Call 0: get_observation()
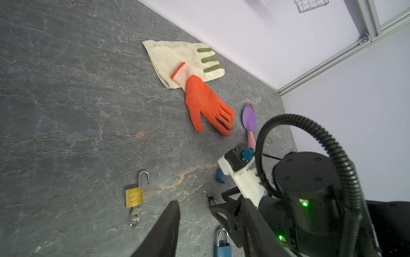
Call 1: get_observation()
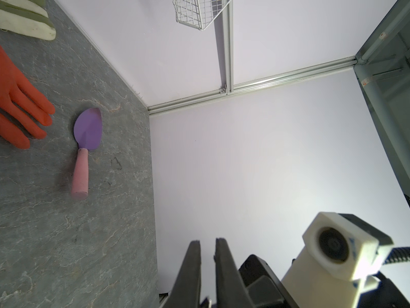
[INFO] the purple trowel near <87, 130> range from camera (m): 0.389
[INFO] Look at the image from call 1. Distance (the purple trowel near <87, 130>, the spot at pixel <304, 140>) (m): 0.759
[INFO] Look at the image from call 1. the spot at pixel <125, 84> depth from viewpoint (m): 0.620
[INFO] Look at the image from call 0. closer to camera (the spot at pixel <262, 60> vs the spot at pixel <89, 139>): spot at pixel <89, 139>
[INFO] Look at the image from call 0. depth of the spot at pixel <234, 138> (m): 0.435
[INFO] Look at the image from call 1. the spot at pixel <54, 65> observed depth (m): 0.342
